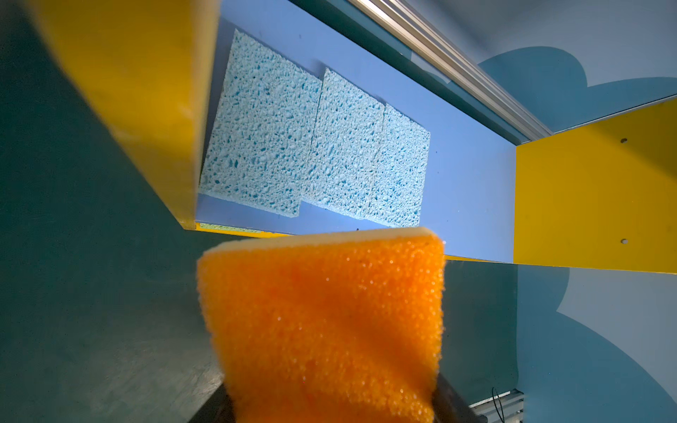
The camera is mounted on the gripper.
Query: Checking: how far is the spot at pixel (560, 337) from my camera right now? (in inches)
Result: About 26.3 inches.
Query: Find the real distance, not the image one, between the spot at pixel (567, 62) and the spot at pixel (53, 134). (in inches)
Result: About 31.5 inches.
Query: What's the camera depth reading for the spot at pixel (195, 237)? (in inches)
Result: About 11.9 inches.
